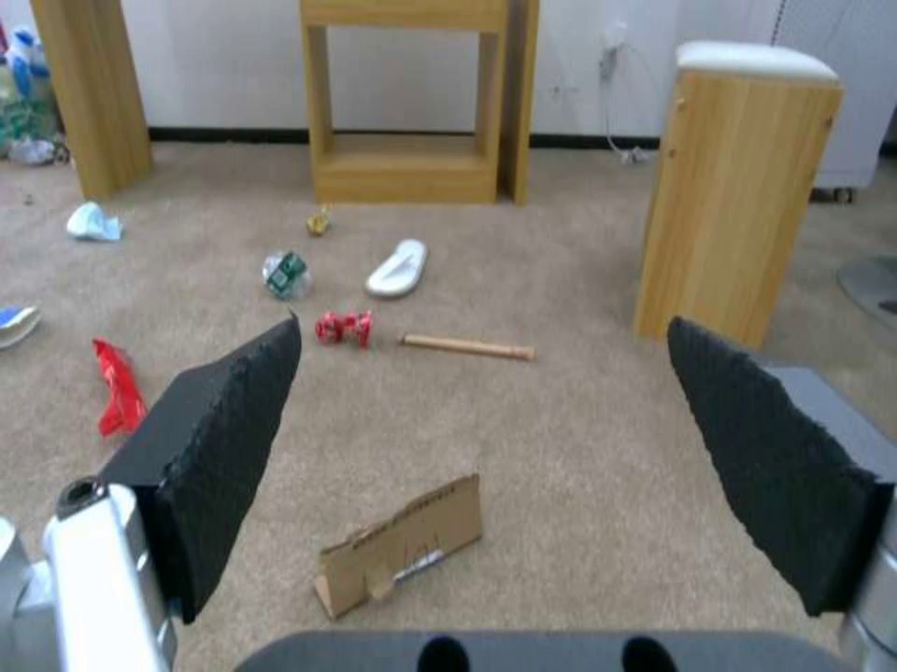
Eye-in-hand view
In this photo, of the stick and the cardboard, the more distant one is the stick.
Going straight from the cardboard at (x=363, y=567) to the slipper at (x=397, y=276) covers 60.0 cm.
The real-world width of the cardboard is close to 6.6 cm.
